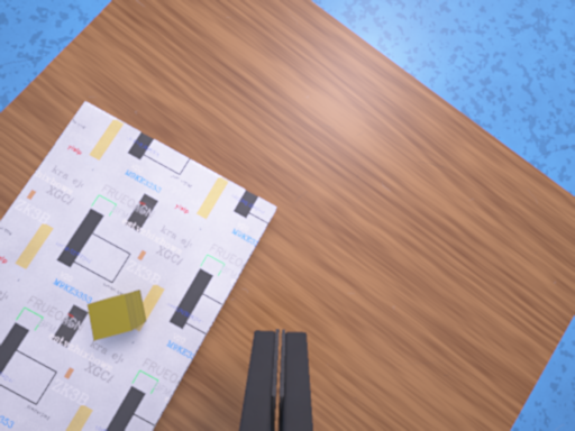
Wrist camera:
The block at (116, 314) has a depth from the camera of 0.144 metres.
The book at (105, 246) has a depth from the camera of 0.166 metres.
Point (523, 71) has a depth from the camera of 0.214 metres.
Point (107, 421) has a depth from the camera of 0.155 metres.
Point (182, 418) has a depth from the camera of 0.170 metres.
